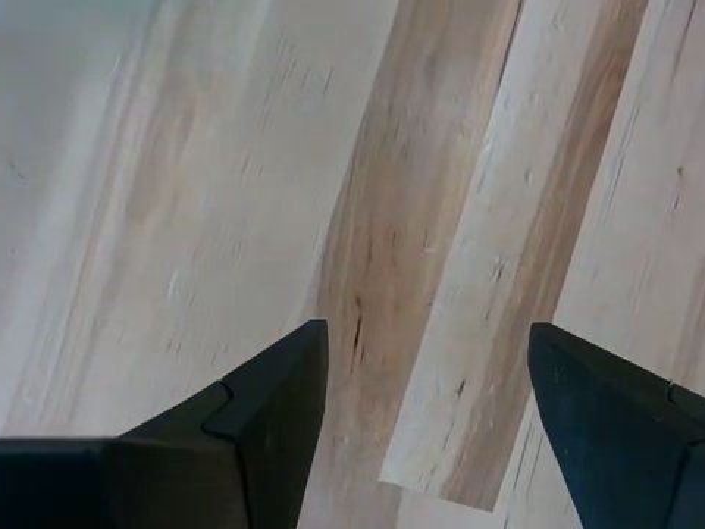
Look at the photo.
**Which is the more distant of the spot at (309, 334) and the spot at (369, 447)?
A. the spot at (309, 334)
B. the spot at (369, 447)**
B.

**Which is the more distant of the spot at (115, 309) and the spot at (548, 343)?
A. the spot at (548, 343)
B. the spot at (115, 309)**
B.

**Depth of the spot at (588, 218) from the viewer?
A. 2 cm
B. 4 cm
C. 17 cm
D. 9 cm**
C.

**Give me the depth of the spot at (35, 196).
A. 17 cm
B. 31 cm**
A.

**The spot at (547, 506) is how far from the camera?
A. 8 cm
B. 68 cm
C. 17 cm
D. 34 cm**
C.

